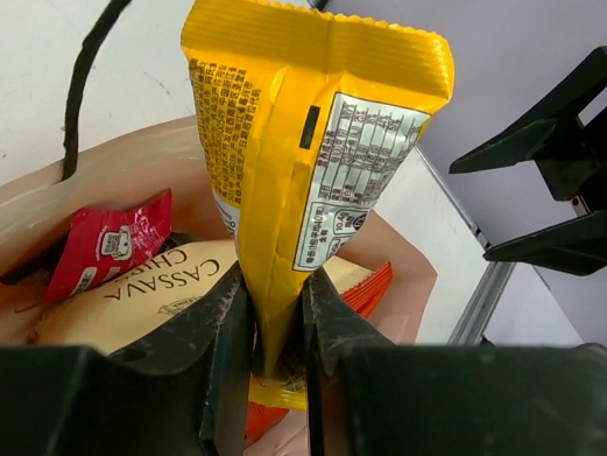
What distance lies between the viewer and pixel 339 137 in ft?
0.33

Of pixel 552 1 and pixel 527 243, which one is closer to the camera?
pixel 527 243

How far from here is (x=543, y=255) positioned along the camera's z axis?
0.31 meters

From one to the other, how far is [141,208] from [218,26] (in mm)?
196

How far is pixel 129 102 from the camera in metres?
0.45

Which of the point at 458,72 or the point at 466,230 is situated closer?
the point at 458,72

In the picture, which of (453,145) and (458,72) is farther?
(453,145)

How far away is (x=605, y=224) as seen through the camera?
10.96 inches

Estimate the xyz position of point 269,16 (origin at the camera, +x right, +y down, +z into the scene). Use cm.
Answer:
(-0.7, -4.6, 9.9)

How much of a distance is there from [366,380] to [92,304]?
0.22 m

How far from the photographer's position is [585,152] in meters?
0.32

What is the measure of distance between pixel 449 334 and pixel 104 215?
0.52m

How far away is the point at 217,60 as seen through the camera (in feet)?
0.34

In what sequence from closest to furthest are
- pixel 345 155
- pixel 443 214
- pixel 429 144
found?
pixel 345 155
pixel 443 214
pixel 429 144

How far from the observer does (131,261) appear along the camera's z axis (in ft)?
0.89

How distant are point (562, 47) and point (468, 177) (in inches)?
9.14

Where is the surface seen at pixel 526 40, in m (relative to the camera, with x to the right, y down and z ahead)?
(0.277, -0.234, 0.565)

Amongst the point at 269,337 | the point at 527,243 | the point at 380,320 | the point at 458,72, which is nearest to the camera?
the point at 269,337

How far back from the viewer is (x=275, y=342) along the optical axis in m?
0.13

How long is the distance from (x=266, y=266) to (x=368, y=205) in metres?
0.03

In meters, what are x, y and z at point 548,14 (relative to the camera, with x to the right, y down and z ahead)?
(0.290, -0.252, 0.537)

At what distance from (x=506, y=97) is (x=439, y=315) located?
311mm

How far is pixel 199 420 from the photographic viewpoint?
72mm
